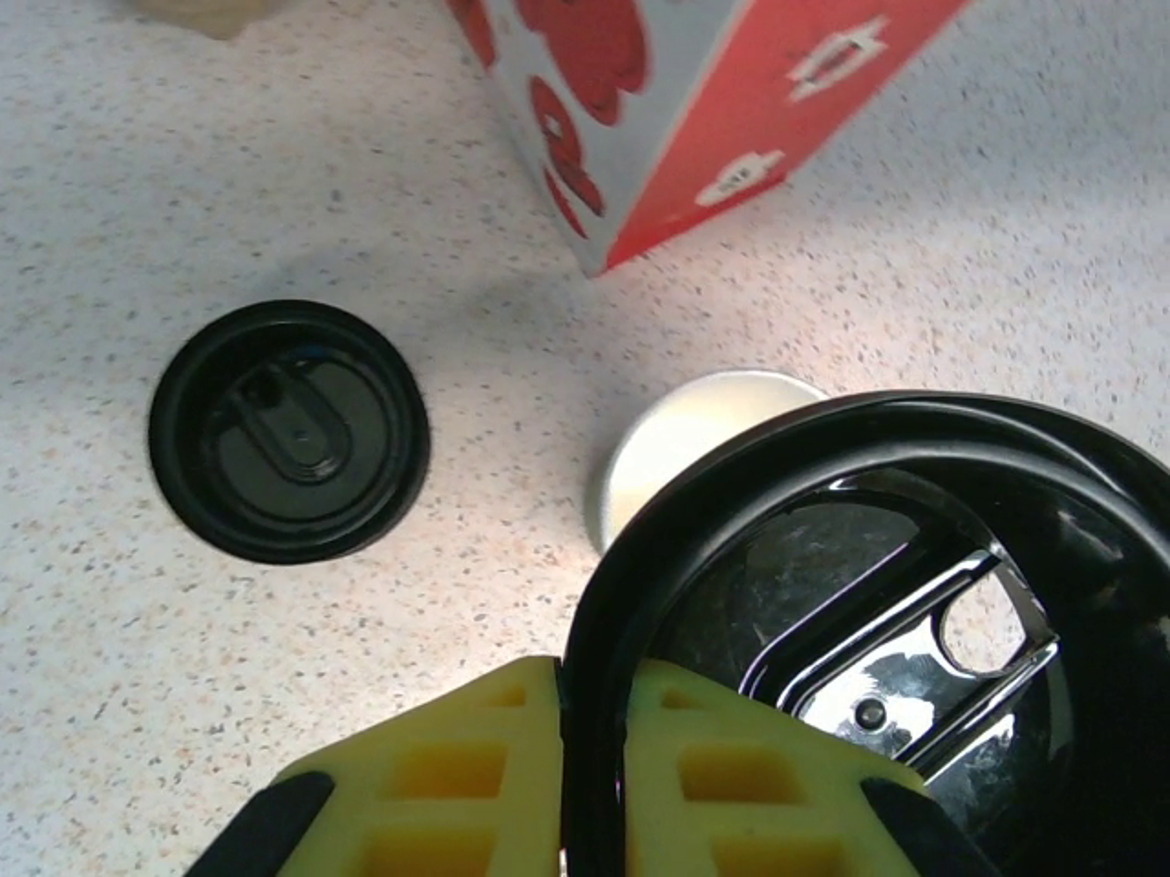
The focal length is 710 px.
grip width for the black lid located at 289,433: 0.089 m
